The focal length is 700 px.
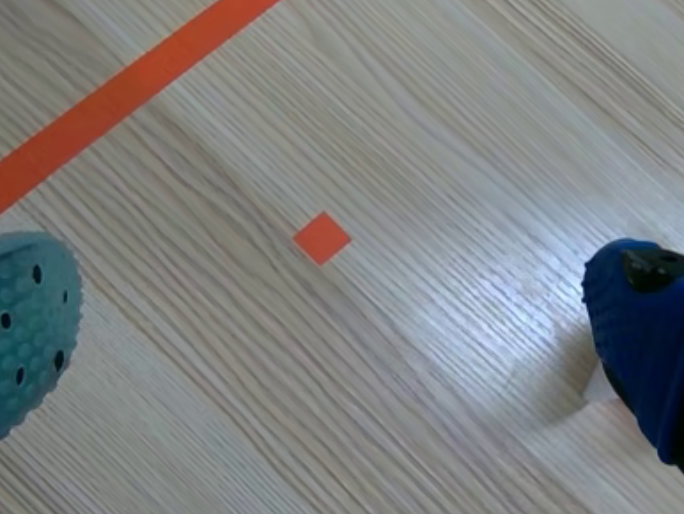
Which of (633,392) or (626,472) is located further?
(626,472)

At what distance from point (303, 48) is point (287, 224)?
0.310 feet

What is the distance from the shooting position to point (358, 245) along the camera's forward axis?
325 mm

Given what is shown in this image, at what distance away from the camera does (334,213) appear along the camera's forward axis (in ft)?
1.079

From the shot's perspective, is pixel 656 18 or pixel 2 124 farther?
pixel 656 18

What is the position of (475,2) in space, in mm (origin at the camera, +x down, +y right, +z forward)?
(-139, 73, 371)

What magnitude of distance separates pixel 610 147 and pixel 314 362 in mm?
190

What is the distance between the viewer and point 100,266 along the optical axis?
1.023 ft

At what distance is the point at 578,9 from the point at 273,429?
0.278 meters

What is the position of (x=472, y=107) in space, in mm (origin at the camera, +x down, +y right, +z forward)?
(-77, 67, 352)

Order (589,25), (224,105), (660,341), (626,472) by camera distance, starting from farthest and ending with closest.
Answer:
(589,25), (224,105), (626,472), (660,341)

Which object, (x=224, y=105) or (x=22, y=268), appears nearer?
(x=22, y=268)

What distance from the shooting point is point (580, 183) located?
346 millimetres

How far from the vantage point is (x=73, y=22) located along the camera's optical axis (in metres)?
0.345

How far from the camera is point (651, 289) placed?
9.6 cm

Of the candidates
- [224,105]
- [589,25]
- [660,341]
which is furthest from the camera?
[589,25]

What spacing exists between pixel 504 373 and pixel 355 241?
0.091m

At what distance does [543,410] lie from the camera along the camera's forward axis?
0.311 meters

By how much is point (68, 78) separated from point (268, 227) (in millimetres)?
120

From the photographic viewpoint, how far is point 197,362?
0.304 m

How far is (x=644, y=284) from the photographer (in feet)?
0.319

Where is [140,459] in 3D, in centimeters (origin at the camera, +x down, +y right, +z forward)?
(8.3, -8.2, 29.1)

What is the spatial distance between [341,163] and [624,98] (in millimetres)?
161
